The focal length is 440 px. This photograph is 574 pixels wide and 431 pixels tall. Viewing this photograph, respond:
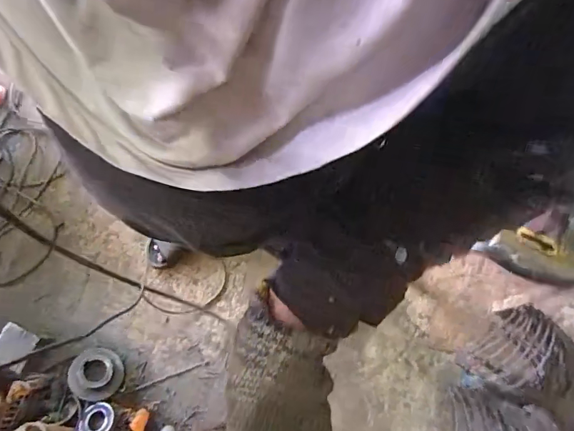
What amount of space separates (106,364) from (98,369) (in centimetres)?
2.2

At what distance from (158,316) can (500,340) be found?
90.9 cm

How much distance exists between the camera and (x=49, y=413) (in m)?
1.048

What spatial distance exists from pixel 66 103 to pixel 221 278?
104.7 cm

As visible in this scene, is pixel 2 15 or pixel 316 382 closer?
pixel 2 15

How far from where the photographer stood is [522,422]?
1.114 meters

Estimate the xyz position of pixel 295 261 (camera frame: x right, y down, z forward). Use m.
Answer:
(0.005, 0.033, 0.317)

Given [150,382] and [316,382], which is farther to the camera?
[150,382]

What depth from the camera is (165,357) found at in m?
1.181

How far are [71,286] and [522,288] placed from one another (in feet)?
4.070

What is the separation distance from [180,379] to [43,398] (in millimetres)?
349

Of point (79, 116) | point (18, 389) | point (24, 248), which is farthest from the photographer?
point (24, 248)

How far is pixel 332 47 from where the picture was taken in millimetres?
177

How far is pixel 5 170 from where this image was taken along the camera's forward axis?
1258 millimetres

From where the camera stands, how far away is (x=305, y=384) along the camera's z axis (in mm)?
285

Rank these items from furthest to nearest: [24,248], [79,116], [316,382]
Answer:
[24,248] → [316,382] → [79,116]

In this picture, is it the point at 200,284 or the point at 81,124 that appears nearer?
the point at 81,124

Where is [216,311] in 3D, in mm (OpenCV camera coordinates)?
(-202, 271, 1231)

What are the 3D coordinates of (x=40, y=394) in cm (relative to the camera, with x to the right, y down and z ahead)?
(-63.4, 45.9, 106.6)

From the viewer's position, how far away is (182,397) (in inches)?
45.22

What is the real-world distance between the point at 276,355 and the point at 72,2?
0.742ft

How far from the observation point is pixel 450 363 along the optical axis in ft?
4.115

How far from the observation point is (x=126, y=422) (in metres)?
1.084
